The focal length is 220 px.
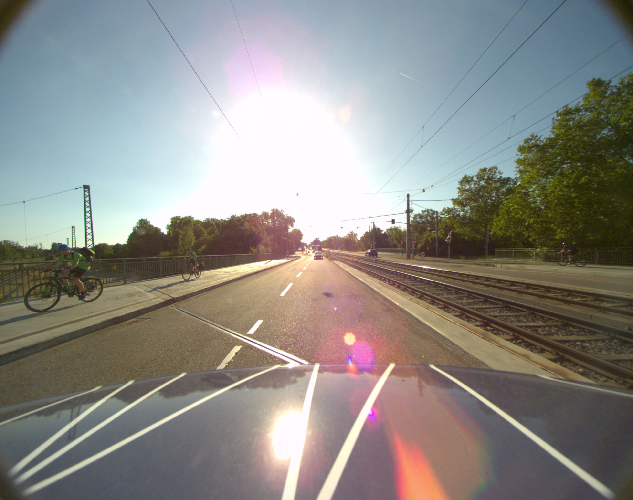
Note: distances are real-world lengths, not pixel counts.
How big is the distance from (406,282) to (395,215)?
28.1 metres

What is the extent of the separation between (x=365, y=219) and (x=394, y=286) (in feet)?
105

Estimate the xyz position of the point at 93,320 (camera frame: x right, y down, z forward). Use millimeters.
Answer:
(-5358, 1624, 5315)

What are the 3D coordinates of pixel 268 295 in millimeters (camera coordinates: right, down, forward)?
(-1956, 1672, 8725)

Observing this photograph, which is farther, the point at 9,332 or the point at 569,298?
the point at 569,298

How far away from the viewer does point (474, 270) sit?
18967 millimetres

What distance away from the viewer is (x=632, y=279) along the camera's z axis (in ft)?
36.8

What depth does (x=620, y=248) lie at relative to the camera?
15.3 m

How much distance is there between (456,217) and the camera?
136ft

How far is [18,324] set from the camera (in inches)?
202

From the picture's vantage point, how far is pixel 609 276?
12115mm

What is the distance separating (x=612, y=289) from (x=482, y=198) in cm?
2998

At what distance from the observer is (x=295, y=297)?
27.0ft

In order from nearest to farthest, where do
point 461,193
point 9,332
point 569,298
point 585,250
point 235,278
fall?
1. point 9,332
2. point 569,298
3. point 235,278
4. point 585,250
5. point 461,193

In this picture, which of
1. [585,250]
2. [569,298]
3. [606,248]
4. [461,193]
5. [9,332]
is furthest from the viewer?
[461,193]

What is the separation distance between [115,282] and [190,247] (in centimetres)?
5730

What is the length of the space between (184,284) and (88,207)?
16.2m

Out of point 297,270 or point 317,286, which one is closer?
point 317,286

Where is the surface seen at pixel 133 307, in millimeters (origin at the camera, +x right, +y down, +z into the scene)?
(-5347, 1609, 6444)

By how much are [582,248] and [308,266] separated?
2069 cm

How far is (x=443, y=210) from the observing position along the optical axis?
137ft

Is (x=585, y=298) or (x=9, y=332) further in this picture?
(x=585, y=298)

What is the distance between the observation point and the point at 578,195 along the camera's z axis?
15020 mm
